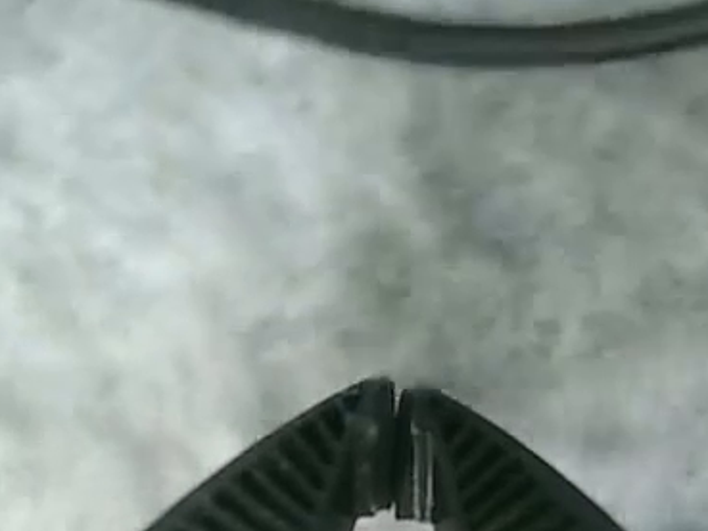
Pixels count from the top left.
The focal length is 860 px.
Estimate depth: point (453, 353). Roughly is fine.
12 cm
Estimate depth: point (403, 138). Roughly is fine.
11 cm
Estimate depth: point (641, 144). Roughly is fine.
10 cm
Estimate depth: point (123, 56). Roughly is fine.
11 cm
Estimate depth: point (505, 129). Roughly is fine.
10 cm
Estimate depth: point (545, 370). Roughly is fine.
12 cm
